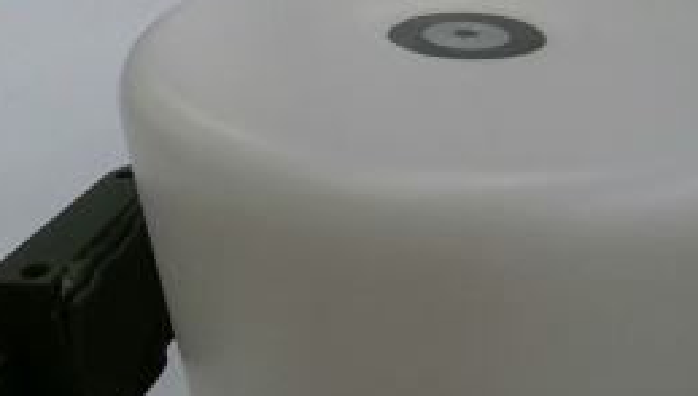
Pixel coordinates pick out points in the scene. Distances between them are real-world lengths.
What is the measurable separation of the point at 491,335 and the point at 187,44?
1.81 inches

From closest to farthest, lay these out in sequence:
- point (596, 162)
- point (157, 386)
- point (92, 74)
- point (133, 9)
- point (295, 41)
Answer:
point (596, 162), point (295, 41), point (157, 386), point (92, 74), point (133, 9)

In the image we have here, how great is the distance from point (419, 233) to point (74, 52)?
301 millimetres

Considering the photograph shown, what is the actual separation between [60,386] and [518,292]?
0.182ft

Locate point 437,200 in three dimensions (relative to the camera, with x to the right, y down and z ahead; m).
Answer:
(0.007, 0.000, 0.047)

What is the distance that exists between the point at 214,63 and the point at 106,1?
324 mm

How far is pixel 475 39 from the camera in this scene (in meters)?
0.07

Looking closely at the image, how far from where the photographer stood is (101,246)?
7.5 centimetres

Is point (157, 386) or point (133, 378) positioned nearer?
point (133, 378)

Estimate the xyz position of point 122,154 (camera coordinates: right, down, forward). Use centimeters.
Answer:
(-9.2, -1.8, 24.4)

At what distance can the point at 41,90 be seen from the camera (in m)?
0.27

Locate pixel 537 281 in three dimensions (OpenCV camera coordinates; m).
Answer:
(0.016, 0.007, 0.048)

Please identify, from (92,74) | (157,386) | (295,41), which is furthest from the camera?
(92,74)

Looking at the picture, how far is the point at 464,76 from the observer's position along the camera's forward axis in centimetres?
6.0

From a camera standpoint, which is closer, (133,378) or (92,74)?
(133,378)

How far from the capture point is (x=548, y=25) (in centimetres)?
7.0

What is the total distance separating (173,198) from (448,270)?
0.03 m

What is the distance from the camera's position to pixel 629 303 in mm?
50

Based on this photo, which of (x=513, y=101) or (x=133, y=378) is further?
(x=133, y=378)

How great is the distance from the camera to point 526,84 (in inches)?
2.31

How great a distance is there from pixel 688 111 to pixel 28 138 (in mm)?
254

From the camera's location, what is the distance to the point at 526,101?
56 millimetres

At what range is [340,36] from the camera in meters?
0.07
